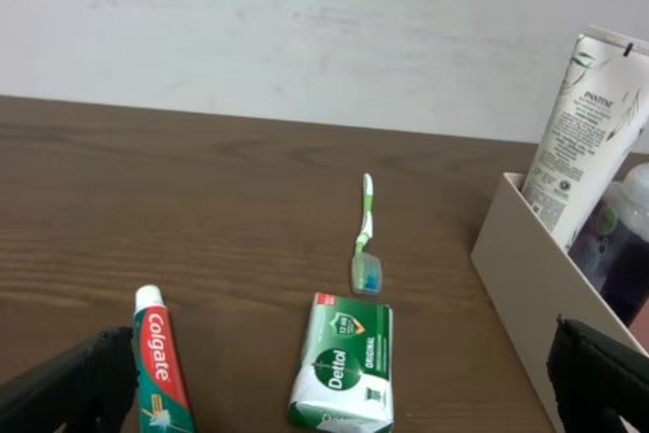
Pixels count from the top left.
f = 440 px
Does the spray bottle at (633, 240) appear somewhere other than left of the photo's centre? Answer in JSON.
=> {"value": "yes"}
Does moving the toothpaste tube at (165, 414) to the image centre require decreasing its x-coordinate? Answer in JSON.
=> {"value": "no"}
Suppose a sheet of paper hides the photo's right half. Would most of the spray bottle at (633, 240) be hidden? Answer in JSON.
=> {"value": "yes"}
